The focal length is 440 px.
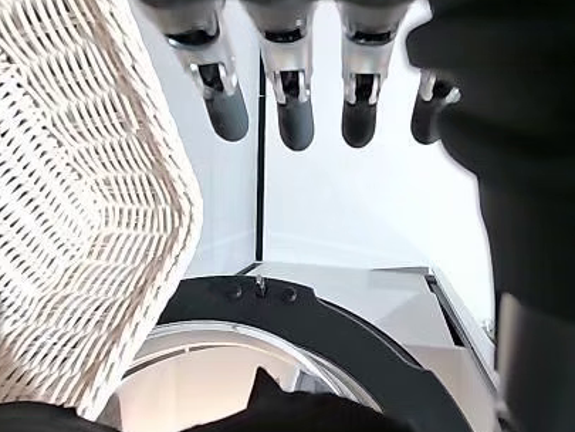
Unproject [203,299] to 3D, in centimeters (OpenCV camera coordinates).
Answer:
(-8.0, 7.9, 41.6)

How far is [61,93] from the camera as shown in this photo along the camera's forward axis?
26.2 cm

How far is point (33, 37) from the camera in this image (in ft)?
0.793

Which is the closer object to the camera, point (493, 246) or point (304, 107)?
point (493, 246)

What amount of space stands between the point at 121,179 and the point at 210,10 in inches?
8.59

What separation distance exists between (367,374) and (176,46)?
0.318 metres

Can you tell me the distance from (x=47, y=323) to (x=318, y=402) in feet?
0.776

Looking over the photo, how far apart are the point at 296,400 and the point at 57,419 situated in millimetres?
54

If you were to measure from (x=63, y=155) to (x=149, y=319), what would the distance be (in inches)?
4.44

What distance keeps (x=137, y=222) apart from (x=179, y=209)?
0.103ft

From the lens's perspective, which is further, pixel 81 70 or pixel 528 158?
pixel 81 70

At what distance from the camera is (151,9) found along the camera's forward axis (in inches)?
3.60

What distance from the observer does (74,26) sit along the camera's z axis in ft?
0.791

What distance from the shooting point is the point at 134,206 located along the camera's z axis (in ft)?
1.036

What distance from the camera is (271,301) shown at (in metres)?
0.420

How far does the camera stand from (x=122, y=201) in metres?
0.315

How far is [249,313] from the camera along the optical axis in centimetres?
40.8

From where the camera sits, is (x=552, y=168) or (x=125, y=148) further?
(x=125, y=148)

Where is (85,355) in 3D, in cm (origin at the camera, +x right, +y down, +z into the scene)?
(-11.7, 8.1, 25.4)

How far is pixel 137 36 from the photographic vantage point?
0.811ft

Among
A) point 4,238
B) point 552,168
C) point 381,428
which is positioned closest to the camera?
point 552,168

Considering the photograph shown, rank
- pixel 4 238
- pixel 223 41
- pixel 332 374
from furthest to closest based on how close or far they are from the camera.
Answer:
pixel 332 374 > pixel 4 238 > pixel 223 41

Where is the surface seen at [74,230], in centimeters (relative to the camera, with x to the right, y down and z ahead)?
(-13.7, 1.0, 29.2)
